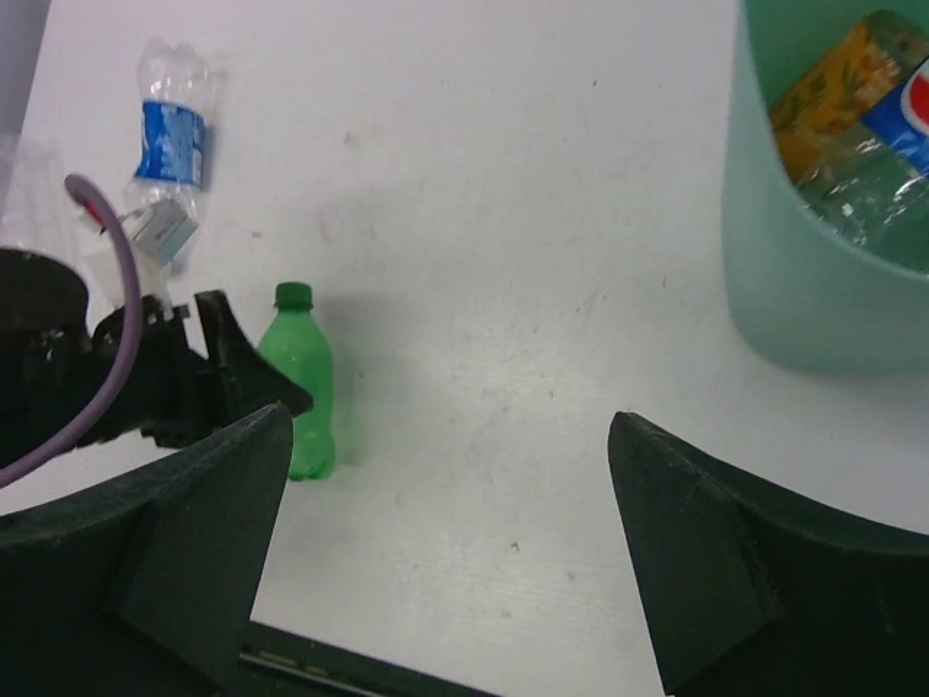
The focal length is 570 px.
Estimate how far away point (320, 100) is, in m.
0.556
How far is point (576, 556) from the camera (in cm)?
40.9
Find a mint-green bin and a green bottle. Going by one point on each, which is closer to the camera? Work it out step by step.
Mint-green bin: at (817, 304), depth ≈ 21.7 cm
Green bottle: at (295, 347), depth ≈ 44.5 cm
Comparison: 21.7 < 44.5
Closer: mint-green bin
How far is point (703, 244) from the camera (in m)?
0.415
